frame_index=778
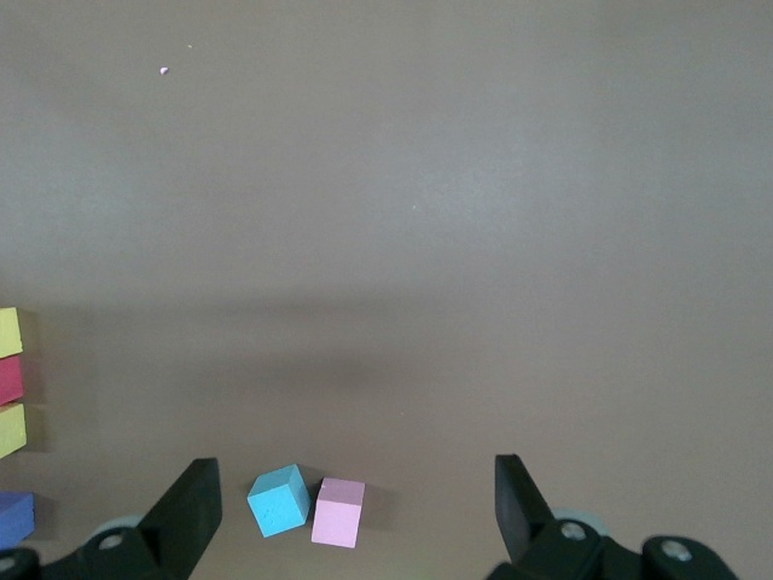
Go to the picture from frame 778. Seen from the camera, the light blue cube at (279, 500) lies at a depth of 605 mm.
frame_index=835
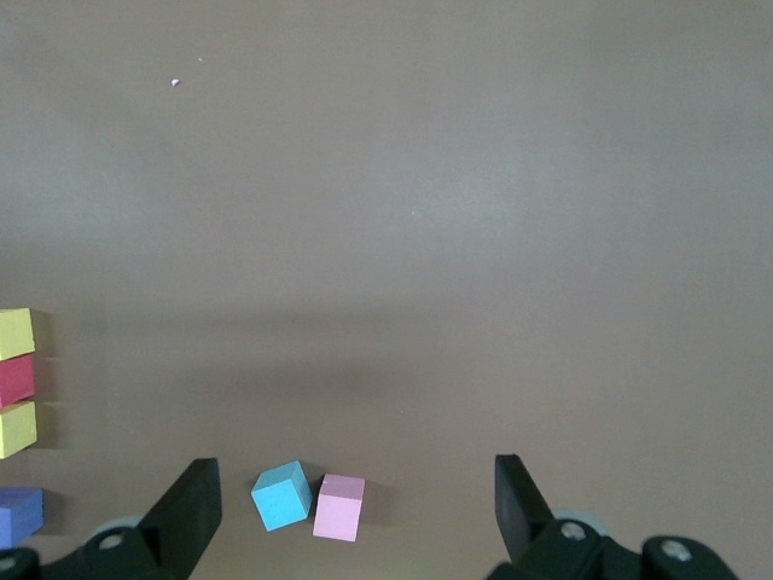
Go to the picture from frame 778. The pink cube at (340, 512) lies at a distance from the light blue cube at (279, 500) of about 80 mm.
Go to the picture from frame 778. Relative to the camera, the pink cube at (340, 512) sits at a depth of 607 mm.
